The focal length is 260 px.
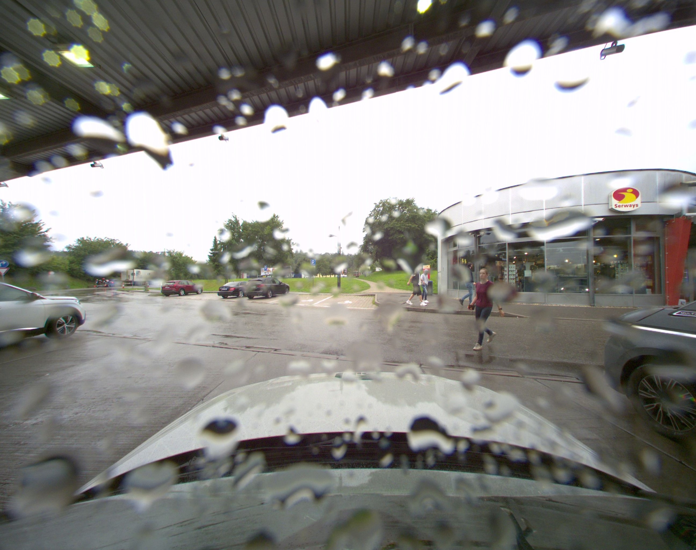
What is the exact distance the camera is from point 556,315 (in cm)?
917

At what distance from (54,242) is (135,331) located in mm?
58120

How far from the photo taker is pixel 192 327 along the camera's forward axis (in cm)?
808

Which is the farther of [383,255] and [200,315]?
[383,255]

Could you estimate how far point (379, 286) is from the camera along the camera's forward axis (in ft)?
84.9

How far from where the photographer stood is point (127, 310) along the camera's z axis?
43.3ft

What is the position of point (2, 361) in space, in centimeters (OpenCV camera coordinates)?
(-668, 166, 497)

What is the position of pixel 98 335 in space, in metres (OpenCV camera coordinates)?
(-6.82, 1.64, 6.99)

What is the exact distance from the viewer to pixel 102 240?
193 ft

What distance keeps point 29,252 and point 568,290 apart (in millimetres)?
64392

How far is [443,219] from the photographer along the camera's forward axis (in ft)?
54.2

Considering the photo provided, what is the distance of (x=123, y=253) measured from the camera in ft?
203

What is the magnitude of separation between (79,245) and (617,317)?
273ft

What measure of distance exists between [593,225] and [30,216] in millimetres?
67944

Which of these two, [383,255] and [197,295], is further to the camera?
[383,255]

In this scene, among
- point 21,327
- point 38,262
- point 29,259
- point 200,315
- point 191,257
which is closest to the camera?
point 21,327

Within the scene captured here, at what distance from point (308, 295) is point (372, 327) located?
49.6 ft

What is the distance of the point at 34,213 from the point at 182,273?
32.1 meters

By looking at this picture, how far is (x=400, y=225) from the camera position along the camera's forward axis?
40.9m

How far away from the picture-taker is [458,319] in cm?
878

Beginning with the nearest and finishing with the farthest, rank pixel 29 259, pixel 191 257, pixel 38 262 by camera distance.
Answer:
pixel 29 259
pixel 38 262
pixel 191 257

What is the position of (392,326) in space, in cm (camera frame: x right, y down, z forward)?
(115, 152, 754)

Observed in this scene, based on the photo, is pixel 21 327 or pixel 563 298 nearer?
pixel 21 327
